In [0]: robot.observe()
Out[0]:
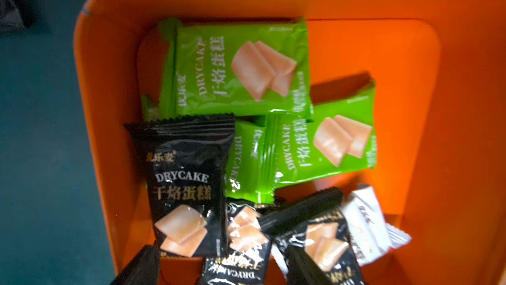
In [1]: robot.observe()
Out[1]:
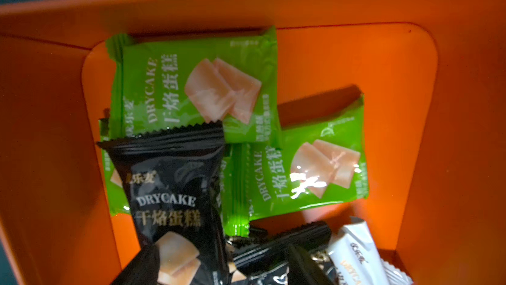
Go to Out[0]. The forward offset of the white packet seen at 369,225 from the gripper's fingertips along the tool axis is 0.034m.
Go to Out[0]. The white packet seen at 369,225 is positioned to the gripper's right.
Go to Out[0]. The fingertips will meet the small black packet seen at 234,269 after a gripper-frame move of 0.007m right, 0.043m down and 0.023m forward.
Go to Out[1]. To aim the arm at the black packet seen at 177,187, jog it 0.020m left and 0.031m up.
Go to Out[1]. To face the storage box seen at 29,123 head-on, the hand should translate 0.074m left and 0.059m up.
